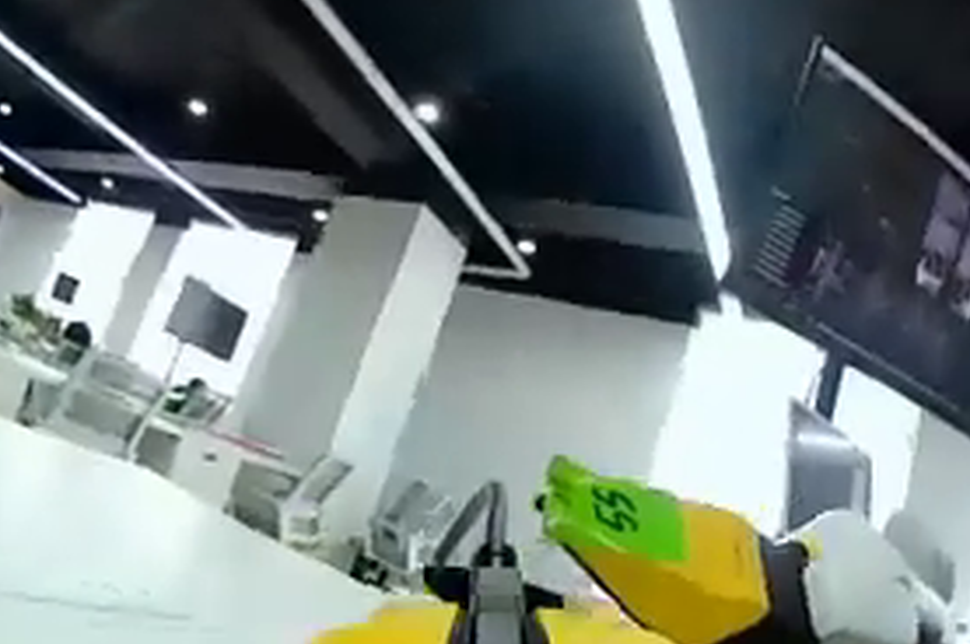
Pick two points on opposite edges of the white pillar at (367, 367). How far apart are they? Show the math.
Real size ≈ 99.7 cm
Edge pixels: (275, 333), (419, 387)
Size in the image = sqrt((419 - 275)^2 + (387 - 333)^2) = 154 px
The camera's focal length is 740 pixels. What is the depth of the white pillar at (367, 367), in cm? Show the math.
Distance from the camera = focal length * real size / size in the image = 740 * 99.7 / 154 = 479.1 cm
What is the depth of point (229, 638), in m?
0.445
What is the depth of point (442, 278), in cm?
497.2
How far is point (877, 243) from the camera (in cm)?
87.8
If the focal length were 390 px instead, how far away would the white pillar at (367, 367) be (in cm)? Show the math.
Distance from the camera = focal length * real size / size in the image = 390 * 99.7 / 154 = 252.5 cm
